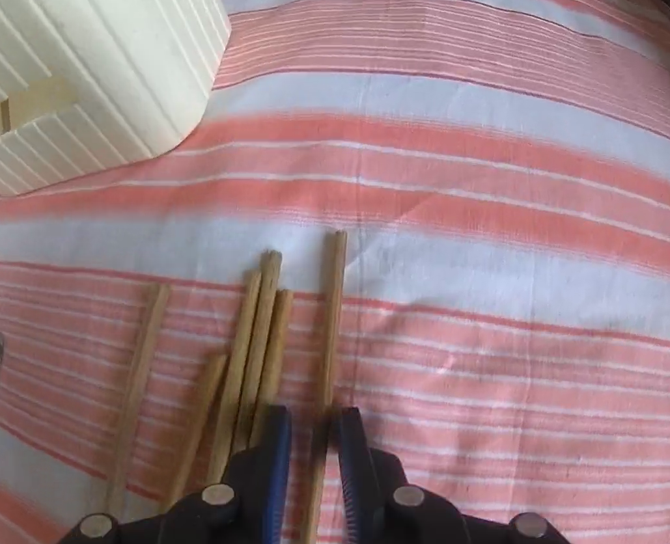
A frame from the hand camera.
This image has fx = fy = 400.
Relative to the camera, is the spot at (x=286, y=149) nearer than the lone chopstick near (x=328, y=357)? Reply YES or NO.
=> NO.
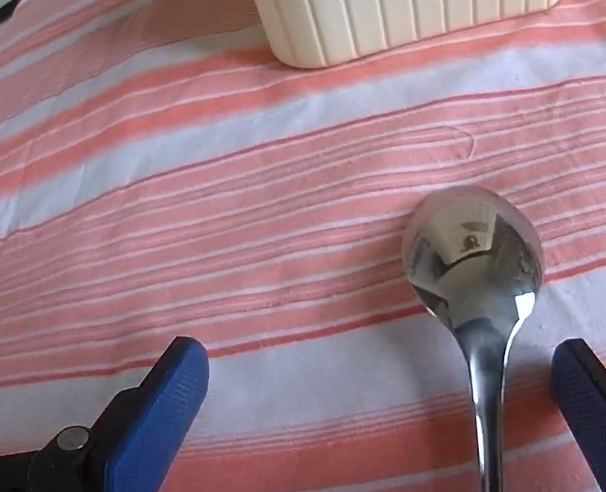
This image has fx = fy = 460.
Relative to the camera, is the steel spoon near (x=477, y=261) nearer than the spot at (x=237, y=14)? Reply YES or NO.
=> YES.
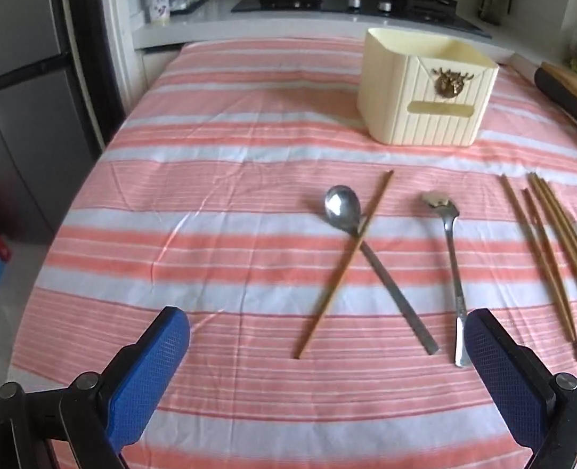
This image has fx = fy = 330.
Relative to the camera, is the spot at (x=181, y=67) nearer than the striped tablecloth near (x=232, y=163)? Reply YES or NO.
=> NO.
